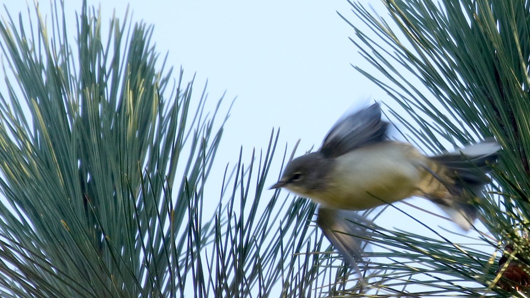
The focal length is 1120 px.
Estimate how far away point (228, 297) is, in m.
0.629
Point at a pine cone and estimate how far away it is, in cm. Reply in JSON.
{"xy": [522, 269], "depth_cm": 59.3}
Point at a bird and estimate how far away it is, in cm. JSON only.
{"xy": [383, 176], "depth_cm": 68.7}
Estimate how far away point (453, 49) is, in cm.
64.8
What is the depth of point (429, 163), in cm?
69.1
